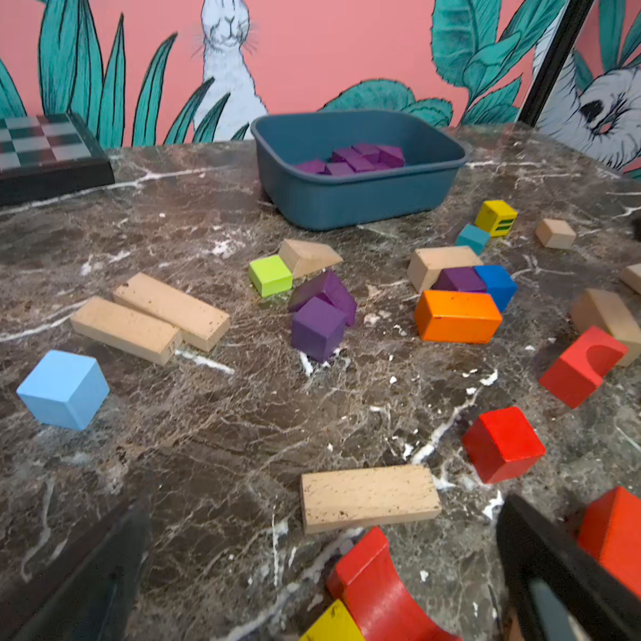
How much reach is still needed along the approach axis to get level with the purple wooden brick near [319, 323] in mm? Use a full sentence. The purple wooden brick near [319, 323] lies ahead of the gripper tips, along the gripper axis, by 165 millimetres.
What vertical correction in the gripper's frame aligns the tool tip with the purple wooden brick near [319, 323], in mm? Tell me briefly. Shift 36 millimetres down.
